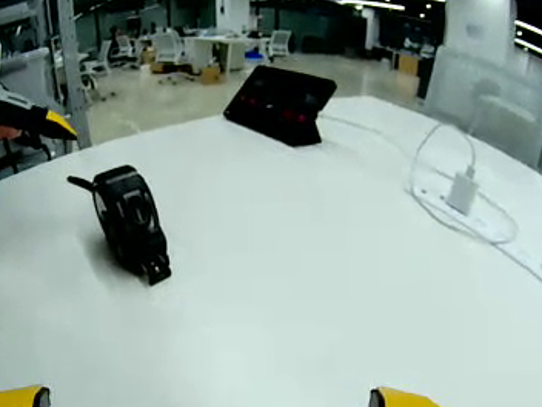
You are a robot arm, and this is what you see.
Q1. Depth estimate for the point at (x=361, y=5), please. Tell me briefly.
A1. The point at (x=361, y=5) is at a depth of 201.7 inches.

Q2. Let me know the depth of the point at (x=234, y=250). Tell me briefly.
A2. From the lens, the point at (x=234, y=250) is about 12.6 inches away.

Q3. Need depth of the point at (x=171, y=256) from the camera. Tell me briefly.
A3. The estimated depth of the point at (x=171, y=256) from the camera is 11.9 inches.

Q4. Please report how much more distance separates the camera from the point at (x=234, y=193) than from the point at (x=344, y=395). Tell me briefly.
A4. The difference in camera distance, the point at (x=234, y=193) minus the point at (x=344, y=395), is 8.4 inches.

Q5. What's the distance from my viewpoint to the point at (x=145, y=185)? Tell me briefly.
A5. The point at (x=145, y=185) has a depth from the camera of 10.7 inches.

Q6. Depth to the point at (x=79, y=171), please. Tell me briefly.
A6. From the viewpoint of this photo, the point at (x=79, y=171) is 17.4 inches away.

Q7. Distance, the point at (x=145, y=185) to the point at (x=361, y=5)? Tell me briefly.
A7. The real-world distance between the point at (x=145, y=185) and the point at (x=361, y=5) is approximately 250.7 inches.

